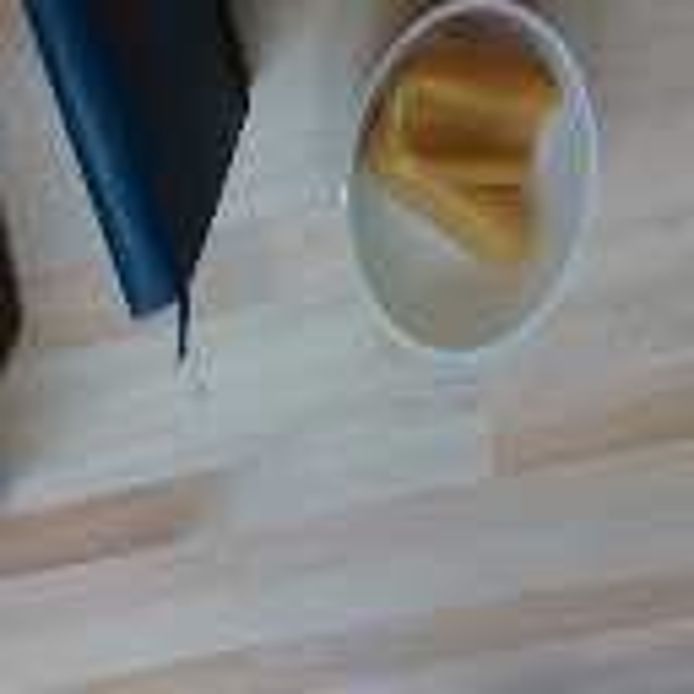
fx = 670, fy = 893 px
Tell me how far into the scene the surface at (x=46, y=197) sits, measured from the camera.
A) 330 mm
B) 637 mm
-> A)
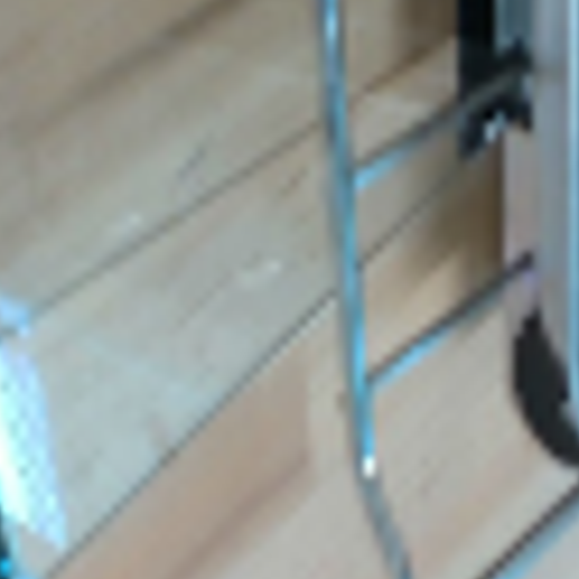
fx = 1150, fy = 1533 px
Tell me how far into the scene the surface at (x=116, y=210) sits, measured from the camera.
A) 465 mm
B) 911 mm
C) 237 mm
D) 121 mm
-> C)
